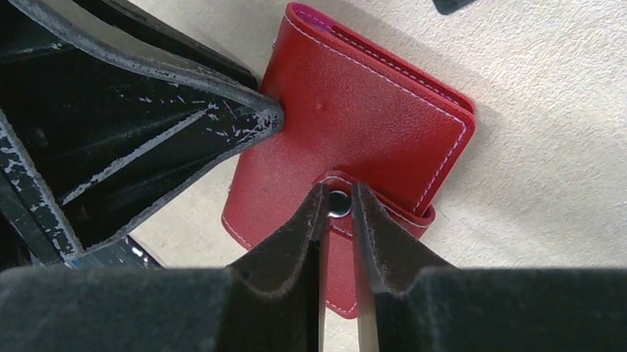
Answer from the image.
1. Is the gripper's aim off the red card holder at pixel (378, 125) by no more than 4.9 cm? Write 1 for yes and 0 for no.
1
2. Going 3.6 cm along the direction the fingers point: short of the red card holder at pixel (378, 125) still? Write 1 for yes and 0 for no.
0
